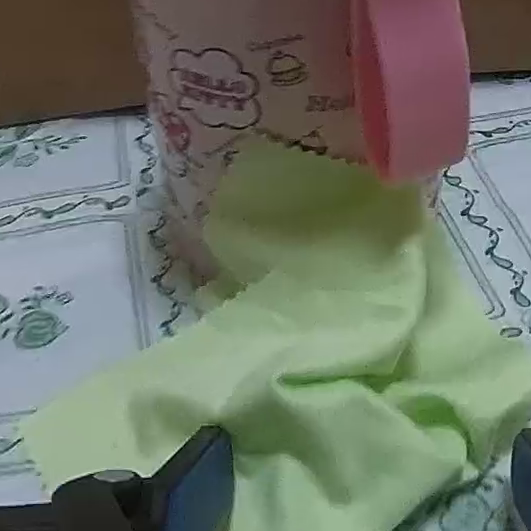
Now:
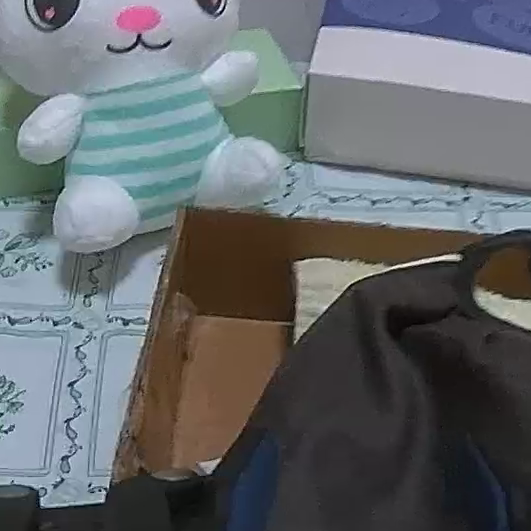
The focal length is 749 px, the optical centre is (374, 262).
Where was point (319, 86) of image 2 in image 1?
out of view
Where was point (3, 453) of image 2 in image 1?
out of view
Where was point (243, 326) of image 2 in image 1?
out of view
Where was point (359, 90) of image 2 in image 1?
out of view
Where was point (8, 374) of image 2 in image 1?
out of view
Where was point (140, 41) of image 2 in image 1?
out of view
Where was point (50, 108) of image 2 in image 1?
out of view
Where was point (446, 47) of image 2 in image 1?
out of view
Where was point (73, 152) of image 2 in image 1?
out of view
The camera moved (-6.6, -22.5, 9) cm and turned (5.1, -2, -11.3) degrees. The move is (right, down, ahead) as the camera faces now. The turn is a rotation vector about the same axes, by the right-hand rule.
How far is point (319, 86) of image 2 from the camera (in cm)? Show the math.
Same point in image 1: out of view, so can't triangulate
Depth ≈ 39.1 cm
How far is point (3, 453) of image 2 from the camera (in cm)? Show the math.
Same point in image 1: out of view, so can't triangulate
Depth ≈ 26.2 cm
